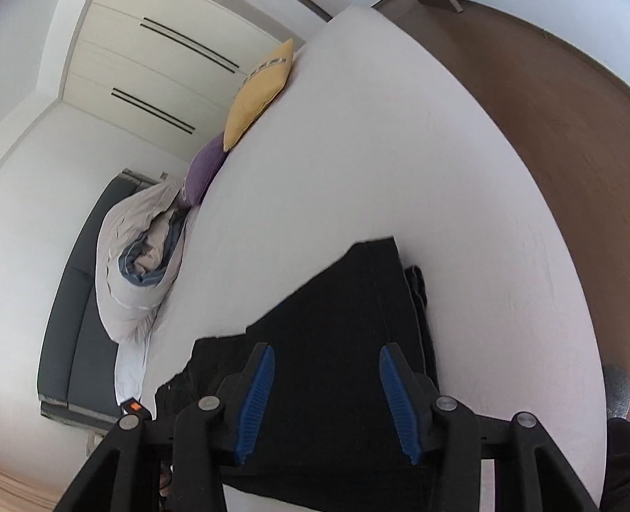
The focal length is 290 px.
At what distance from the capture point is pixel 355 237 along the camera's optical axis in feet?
1.050

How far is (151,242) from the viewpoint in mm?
1060

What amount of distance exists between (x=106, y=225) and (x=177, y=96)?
1573 mm

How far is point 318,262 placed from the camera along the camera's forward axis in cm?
35.8

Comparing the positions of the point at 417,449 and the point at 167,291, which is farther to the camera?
the point at 167,291

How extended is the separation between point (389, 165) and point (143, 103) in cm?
266.9

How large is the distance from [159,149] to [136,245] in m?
1.881

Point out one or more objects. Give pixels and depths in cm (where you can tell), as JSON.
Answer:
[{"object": "yellow pillow", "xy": [259, 93], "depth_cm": 97.4}, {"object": "pants", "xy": [351, 325], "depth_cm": 23.6}, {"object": "brown floor", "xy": [601, 163]}, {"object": "bed", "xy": [369, 140], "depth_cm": 37.9}]

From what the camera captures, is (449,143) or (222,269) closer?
(449,143)

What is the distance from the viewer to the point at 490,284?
0.176 meters

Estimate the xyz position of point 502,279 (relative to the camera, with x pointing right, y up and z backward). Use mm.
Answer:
(134, -15, -169)

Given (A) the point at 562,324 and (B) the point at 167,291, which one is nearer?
(A) the point at 562,324

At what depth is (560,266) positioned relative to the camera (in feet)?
0.448

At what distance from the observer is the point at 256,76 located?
999 millimetres

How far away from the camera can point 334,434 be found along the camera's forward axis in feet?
0.620

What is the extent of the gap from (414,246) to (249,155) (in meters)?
0.806

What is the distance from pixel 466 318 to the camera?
0.182 meters

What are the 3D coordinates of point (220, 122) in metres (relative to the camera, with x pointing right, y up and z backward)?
(-0.922, 1.304, -2.429)
